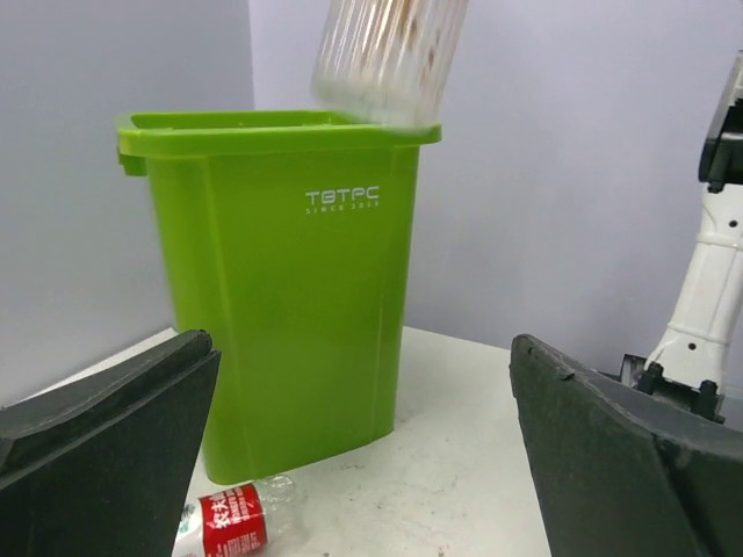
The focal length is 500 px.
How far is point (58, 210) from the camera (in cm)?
69.4
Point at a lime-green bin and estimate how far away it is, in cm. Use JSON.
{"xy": [282, 185], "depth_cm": 44.2}
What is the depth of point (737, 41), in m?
0.63
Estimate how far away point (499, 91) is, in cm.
77.7
